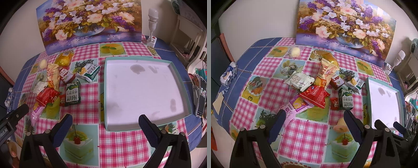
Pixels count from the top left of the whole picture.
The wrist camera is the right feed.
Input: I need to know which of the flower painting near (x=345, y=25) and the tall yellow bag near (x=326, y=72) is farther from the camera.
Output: flower painting
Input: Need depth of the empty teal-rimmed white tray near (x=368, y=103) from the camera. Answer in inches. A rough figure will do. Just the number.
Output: 10
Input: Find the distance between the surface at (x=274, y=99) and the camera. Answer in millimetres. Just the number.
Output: 244
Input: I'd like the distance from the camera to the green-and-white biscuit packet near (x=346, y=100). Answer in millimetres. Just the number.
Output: 233
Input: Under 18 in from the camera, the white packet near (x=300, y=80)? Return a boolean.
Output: true
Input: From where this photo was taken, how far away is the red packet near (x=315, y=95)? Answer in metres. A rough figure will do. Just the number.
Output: 0.21
